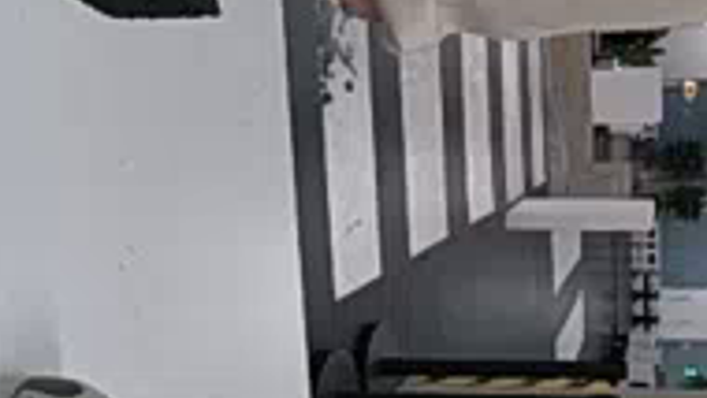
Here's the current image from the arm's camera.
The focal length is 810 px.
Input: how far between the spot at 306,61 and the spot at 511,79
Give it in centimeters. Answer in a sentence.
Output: The 3D distance between the spot at 306,61 and the spot at 511,79 comes to 296.0 cm.
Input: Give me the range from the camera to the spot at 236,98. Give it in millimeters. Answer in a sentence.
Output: The range from the camera to the spot at 236,98 is 621 mm.
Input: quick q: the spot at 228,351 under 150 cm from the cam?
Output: yes
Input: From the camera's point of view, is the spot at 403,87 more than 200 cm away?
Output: yes
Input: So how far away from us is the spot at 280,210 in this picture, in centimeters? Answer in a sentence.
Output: The distance between the lens and the spot at 280,210 is 68.4 cm.
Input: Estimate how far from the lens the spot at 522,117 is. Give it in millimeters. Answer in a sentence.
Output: From where the picture was taken, the spot at 522,117 is about 5472 mm away.
